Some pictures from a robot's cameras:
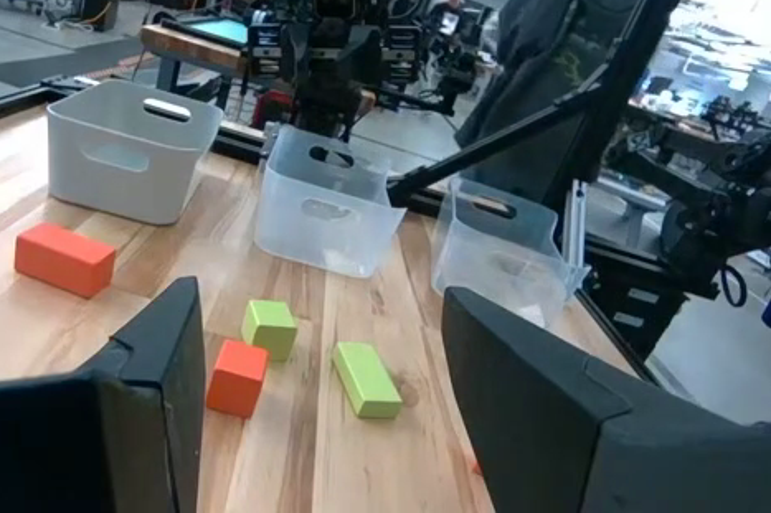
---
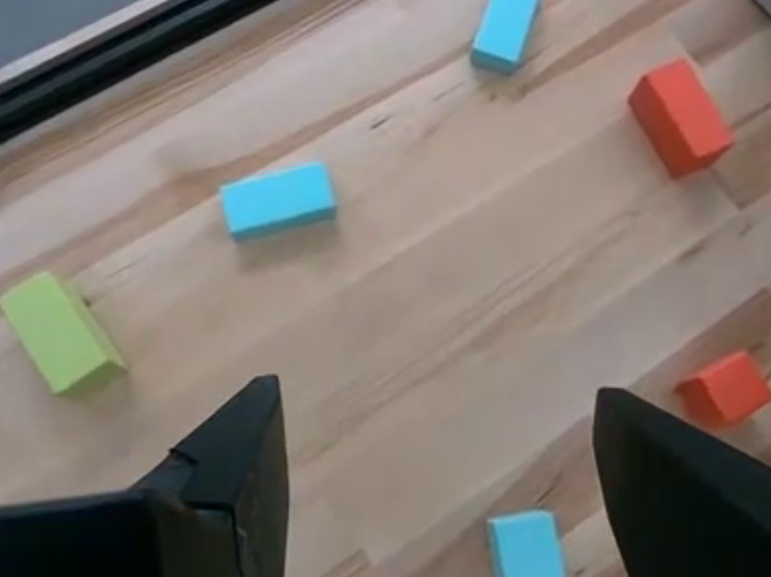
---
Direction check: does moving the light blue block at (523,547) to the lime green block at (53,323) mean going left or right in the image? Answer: left
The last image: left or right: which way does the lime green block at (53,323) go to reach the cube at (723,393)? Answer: right
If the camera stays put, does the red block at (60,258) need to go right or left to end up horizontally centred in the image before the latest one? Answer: right
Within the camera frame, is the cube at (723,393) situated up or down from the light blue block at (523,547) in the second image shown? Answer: up
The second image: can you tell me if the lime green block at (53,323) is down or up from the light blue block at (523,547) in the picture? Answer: up
